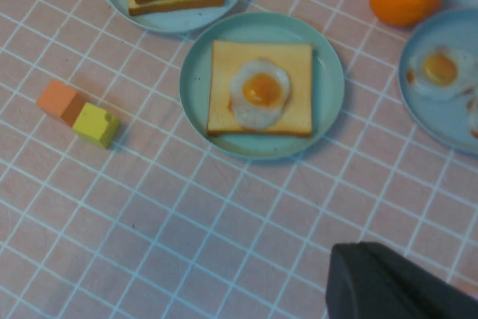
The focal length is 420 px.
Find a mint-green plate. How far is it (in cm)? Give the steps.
Pixel: (249, 27)
Opposite edges: (179, 85), (344, 85)
Apparent span = 344 − 179 = 165 px
Actual span ≈ 19.0 cm
Distance from the camera = focal length × actual span ÷ apparent span = 420 × 19.0 ÷ 165 = 48.4 cm
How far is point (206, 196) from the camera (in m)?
0.47
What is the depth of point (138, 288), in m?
0.45
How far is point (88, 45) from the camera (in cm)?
53.2
